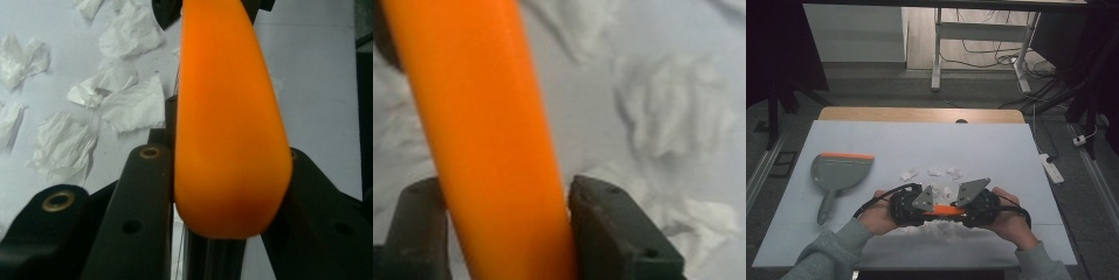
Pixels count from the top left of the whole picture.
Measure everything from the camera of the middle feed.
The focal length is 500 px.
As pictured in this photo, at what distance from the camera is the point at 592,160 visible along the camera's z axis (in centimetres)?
21.2

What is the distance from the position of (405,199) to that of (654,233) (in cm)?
4.7

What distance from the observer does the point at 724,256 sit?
0.696 feet

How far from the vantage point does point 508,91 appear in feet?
0.274

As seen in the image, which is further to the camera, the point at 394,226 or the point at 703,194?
the point at 703,194

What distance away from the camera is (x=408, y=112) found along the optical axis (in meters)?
0.194

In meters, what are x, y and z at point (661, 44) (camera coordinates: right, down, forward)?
(0.045, -0.044, 0.249)

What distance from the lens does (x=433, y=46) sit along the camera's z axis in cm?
8.0

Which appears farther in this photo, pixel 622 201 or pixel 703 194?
pixel 703 194

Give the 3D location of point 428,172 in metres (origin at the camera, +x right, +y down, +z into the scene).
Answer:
(-0.048, 0.011, 0.177)

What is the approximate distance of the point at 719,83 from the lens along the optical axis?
247 millimetres

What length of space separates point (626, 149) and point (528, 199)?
5.35 inches

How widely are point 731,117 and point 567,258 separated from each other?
14.5 cm

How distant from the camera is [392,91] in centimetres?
19.8

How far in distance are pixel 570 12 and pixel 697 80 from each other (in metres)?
0.064

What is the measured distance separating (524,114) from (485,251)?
0.083 feet

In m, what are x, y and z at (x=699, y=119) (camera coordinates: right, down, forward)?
(0.055, -0.008, 0.216)

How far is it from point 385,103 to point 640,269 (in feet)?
0.495

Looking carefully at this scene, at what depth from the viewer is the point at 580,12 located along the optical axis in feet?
0.775

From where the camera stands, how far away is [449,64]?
81 millimetres
